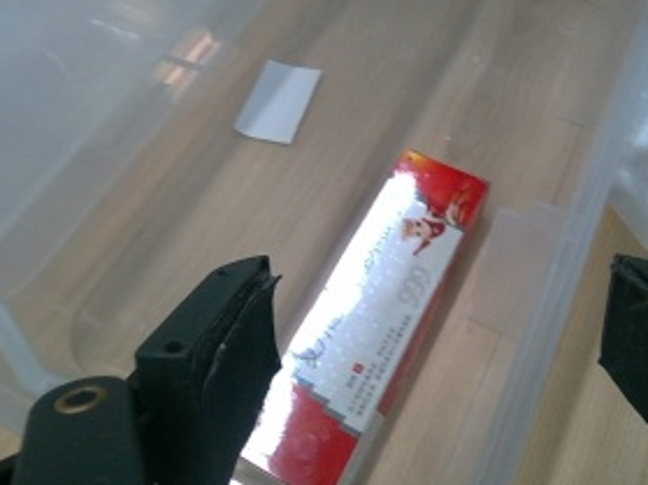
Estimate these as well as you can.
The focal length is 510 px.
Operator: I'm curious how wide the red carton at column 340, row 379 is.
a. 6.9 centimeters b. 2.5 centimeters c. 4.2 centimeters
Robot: c
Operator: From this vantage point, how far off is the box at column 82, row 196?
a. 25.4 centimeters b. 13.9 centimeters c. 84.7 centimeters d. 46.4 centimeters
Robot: a
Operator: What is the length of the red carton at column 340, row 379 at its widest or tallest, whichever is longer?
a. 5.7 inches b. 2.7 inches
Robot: a
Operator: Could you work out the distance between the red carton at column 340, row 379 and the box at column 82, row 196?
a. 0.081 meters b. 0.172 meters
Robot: b
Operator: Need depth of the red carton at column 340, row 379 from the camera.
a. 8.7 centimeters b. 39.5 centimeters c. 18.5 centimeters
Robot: c
